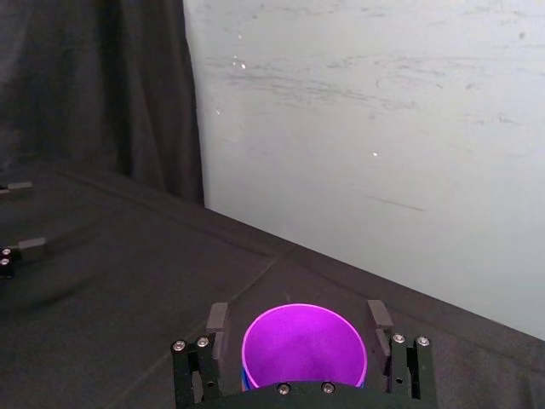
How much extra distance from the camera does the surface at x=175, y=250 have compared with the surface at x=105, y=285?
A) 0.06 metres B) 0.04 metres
A) 0.06 metres
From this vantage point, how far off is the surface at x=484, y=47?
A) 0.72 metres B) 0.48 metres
B) 0.48 metres
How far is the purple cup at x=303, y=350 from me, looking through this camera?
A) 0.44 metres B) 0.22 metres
B) 0.22 metres
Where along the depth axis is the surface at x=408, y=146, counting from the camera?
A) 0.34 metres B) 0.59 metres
B) 0.59 metres
